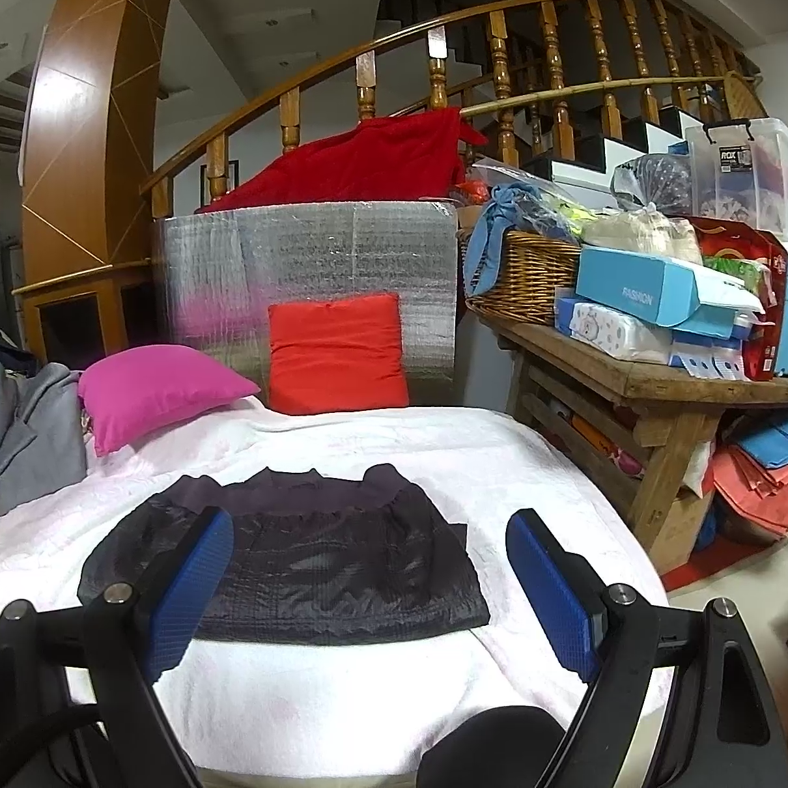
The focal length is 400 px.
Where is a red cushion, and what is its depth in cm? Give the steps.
Location: (338, 351)
Edge pixels: (271, 360), (401, 349)
Size in the image = √((401 - 271)² + (360 - 349)²) = 130 px
Actual size ≈ 37.4 cm
Distance from the camera = focal length · actual size / size in the image = 400 · 37.4 / 130 = 115.1 cm
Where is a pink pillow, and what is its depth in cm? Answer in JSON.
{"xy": [136, 392], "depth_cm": 72.5}
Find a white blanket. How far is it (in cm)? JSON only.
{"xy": [269, 710], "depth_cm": 30.5}
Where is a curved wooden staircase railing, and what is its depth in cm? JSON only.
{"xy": [523, 81], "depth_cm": 197.8}
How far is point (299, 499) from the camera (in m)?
0.588
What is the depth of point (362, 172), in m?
1.067
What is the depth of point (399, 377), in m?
1.116
